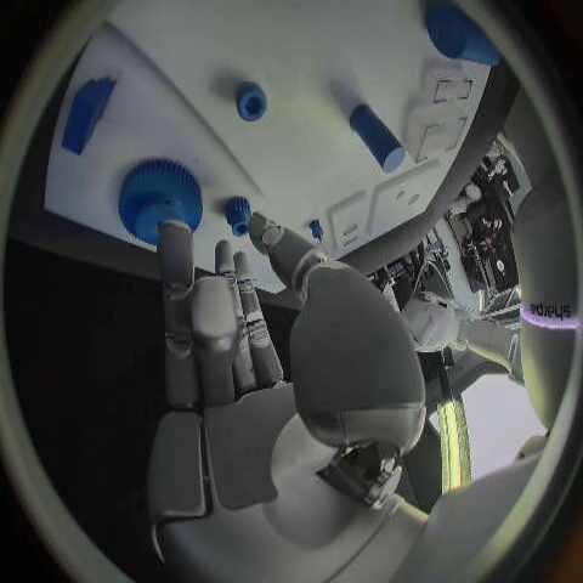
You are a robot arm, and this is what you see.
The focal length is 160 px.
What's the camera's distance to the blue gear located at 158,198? 7.6 cm
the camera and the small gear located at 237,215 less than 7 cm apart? no
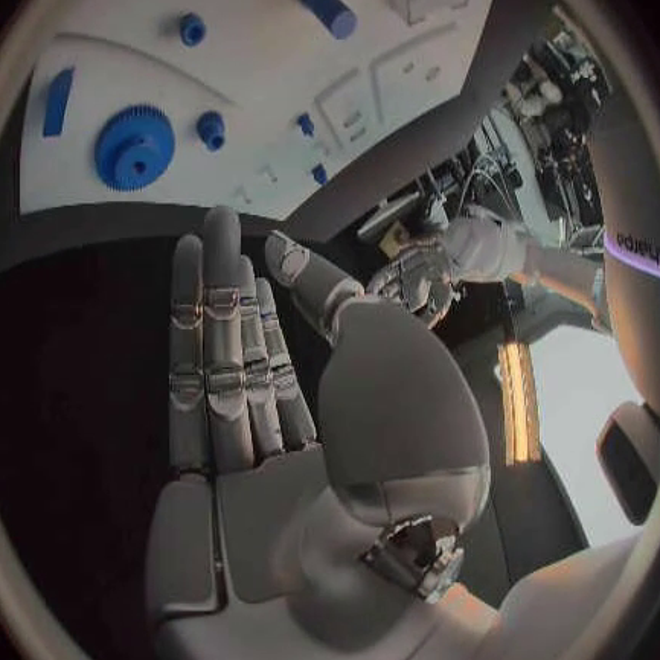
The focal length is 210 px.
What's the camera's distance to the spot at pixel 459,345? 254.5 cm
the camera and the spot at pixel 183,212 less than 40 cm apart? yes
